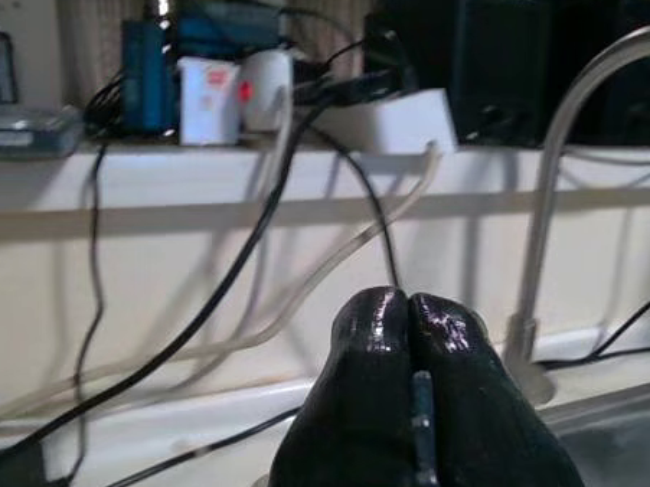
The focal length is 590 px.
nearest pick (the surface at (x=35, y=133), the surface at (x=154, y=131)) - the surface at (x=35, y=133)
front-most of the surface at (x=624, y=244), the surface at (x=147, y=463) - the surface at (x=147, y=463)
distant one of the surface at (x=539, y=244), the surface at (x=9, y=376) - the surface at (x=539, y=244)
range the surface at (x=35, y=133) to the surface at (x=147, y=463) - 26.2 cm
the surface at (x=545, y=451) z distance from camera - 6.3 cm
